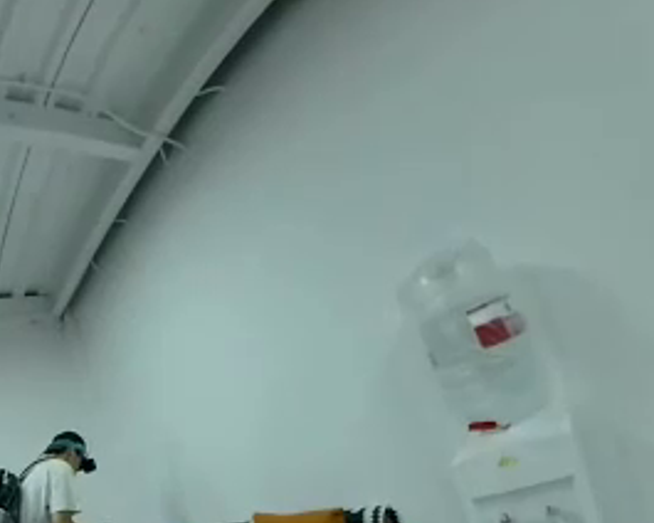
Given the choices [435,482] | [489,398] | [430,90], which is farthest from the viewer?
[430,90]

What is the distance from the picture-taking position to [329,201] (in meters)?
1.465

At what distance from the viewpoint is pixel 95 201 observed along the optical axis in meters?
2.259

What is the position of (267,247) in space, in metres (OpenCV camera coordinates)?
(-0.251, -0.063, 1.621)

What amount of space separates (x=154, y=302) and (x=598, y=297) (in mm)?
2129

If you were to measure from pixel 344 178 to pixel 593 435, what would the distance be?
115.8cm

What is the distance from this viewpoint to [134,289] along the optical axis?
2250 millimetres

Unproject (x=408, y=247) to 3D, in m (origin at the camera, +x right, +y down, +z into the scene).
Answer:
(0.268, -0.049, 1.270)

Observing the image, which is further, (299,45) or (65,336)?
(65,336)

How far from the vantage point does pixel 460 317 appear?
88.1 centimetres

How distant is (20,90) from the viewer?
56.60 inches

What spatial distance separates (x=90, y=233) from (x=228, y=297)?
52.41 inches

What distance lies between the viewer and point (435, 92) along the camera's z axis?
4.168 ft

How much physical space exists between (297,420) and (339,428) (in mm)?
208

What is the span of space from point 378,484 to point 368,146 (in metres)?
1.226

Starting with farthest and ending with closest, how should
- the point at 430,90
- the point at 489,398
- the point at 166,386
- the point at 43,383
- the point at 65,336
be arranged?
the point at 65,336
the point at 43,383
the point at 166,386
the point at 430,90
the point at 489,398

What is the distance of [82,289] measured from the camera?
108.23 inches

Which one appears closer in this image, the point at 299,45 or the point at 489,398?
the point at 489,398

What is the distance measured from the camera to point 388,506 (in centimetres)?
116.6

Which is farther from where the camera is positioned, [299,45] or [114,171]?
[114,171]

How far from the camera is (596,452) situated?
0.864 m

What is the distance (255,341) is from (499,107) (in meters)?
1.274

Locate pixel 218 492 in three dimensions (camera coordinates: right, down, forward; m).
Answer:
(-0.567, 1.218, 1.665)
